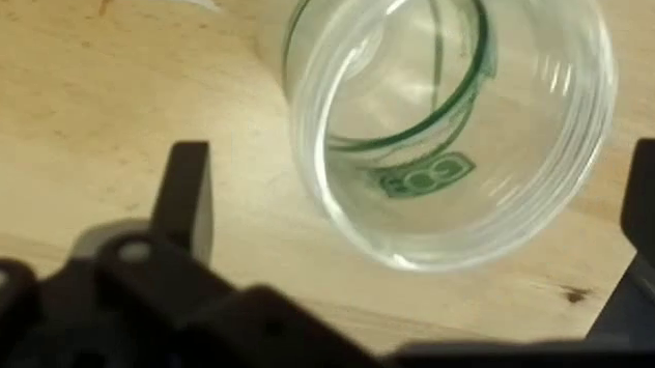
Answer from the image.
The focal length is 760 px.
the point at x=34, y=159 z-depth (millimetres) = 284
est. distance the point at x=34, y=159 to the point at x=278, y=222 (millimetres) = 104
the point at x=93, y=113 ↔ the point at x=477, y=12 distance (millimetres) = 162
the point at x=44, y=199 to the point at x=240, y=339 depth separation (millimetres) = 204
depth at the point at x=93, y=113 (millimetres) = 284
